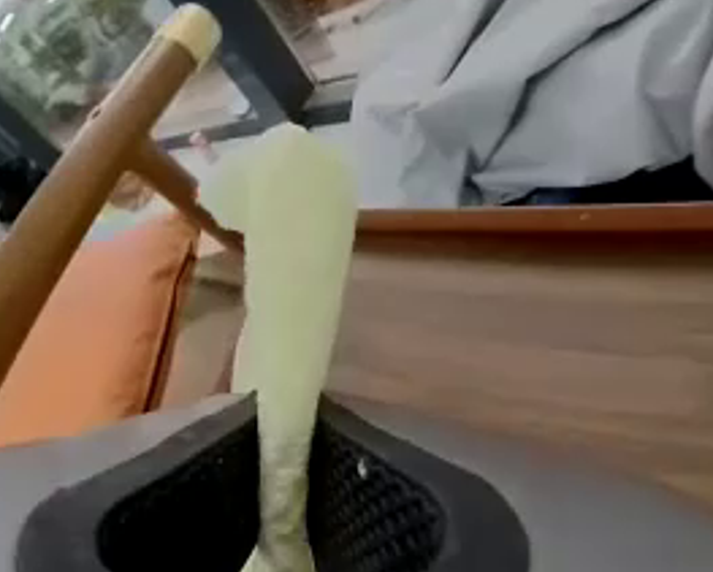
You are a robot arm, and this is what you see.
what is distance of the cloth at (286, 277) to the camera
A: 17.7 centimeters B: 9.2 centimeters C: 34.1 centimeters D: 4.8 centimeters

B: 9.2 centimeters

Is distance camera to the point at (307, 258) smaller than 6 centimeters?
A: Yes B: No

B: No

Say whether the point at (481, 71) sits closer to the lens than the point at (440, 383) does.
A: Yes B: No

B: No

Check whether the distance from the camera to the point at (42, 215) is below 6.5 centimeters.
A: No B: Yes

A: No

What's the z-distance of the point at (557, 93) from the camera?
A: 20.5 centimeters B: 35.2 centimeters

B: 35.2 centimeters

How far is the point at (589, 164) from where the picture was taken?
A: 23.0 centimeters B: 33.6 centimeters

B: 33.6 centimeters

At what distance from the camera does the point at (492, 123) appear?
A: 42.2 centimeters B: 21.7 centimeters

A: 42.2 centimeters

